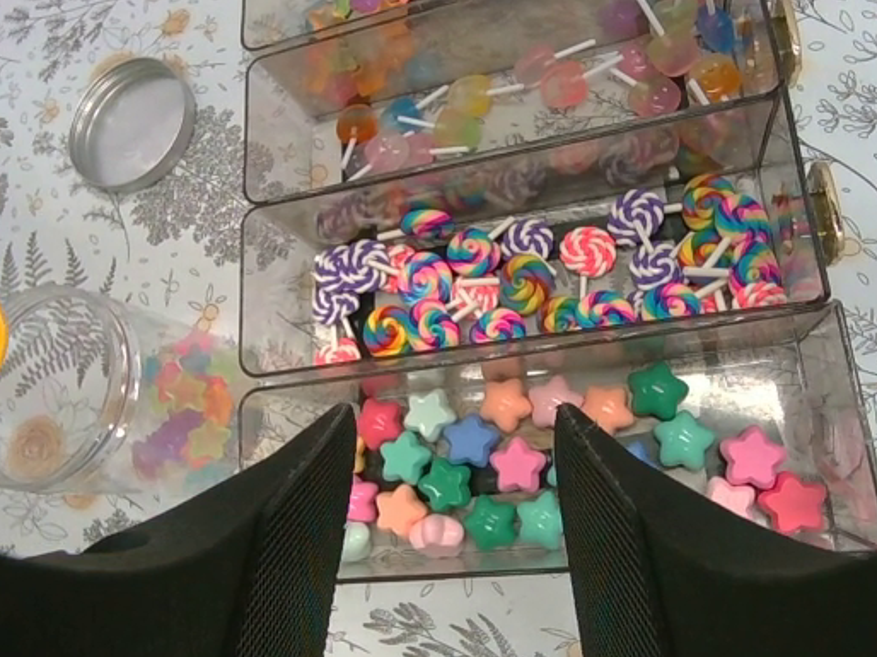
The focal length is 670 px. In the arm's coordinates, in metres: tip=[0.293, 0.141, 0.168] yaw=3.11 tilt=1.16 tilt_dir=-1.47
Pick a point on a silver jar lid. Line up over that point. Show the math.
Silver jar lid: at (130, 132)
Where the gripper would land: (563, 466)
Offset right in the image ≈ -0.260 m
Offset up in the image ≈ 0.209 m
Image right, in the arm's axes = (cos(yaw), sin(yaw)) = (cos(3.11), sin(3.11)) = (-1.000, 0.032)
Image up, in the arm's axes = (-sin(yaw), cos(yaw)) = (-0.032, -1.000)
Move = offset right × image right + offset up × image up = -0.260 × (-1.000, 0.032) + 0.209 × (-0.032, -1.000) = (0.253, -0.217) m
Goal = tip + move = (0.293, 0.141) + (0.253, -0.217) = (0.546, -0.076) m
Length of the move = √(0.253² + (-0.217)²) = 0.333 m
Lined up before the move (within 0.02 m)? 0.333 ≥ 0.02, so no
